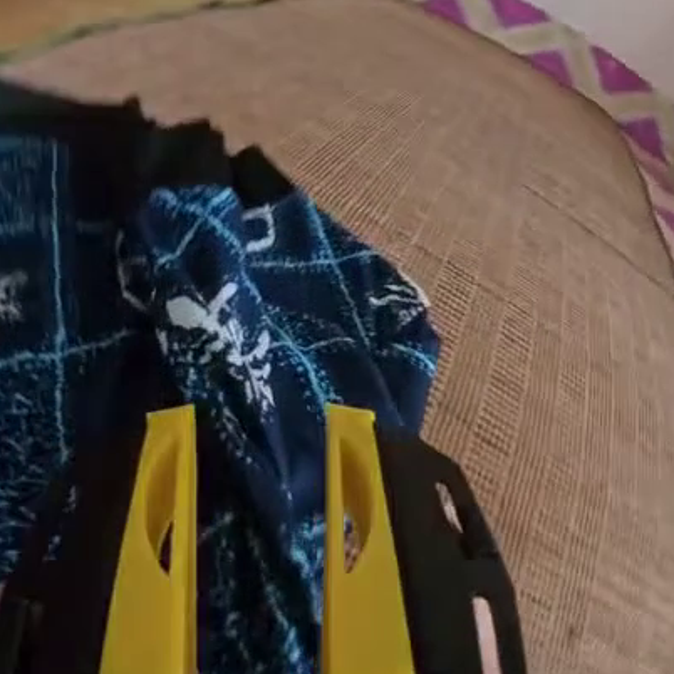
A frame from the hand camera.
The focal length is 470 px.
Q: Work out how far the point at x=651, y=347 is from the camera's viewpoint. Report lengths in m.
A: 0.629 m
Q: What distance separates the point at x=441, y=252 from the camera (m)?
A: 0.552 m
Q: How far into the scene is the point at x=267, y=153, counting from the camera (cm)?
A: 55.7 cm
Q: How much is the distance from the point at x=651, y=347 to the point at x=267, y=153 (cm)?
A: 59.8 cm
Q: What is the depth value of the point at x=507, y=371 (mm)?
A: 464 mm
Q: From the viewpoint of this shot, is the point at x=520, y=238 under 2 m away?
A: yes
